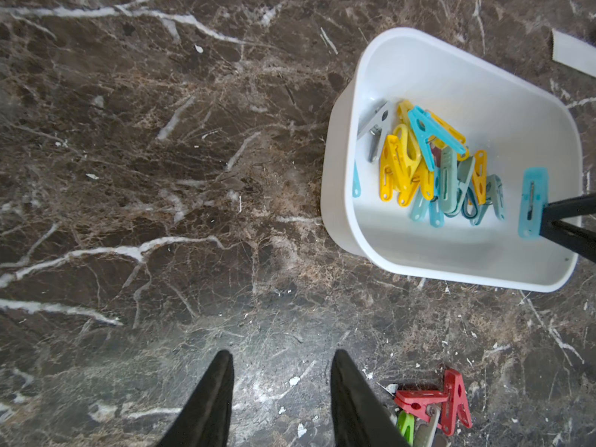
Query: Would it be wrong to say the green clothespin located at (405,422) is in the left half of the picture?
Result: Yes
Query: Seen from the wrist camera, if the arm fetches the green clothespin and brings it back to the gripper's starting point, is the trip back a move to the left?
Result: Yes
